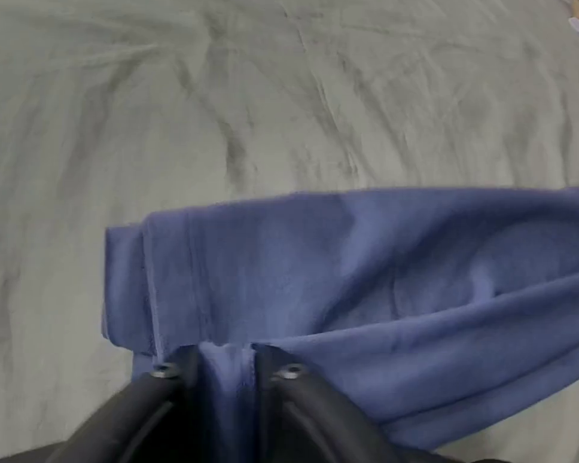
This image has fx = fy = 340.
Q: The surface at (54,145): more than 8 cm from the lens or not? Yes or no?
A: yes
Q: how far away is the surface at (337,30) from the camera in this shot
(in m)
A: The surface at (337,30) sits about 0.252 m away.
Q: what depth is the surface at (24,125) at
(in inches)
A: Estimated at 6.2 in.
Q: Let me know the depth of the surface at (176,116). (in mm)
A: Looks like 181 mm.
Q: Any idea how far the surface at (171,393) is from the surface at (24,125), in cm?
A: Close to 18.8 cm.
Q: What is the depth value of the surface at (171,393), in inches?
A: The camera is 3.1 in from the surface at (171,393).
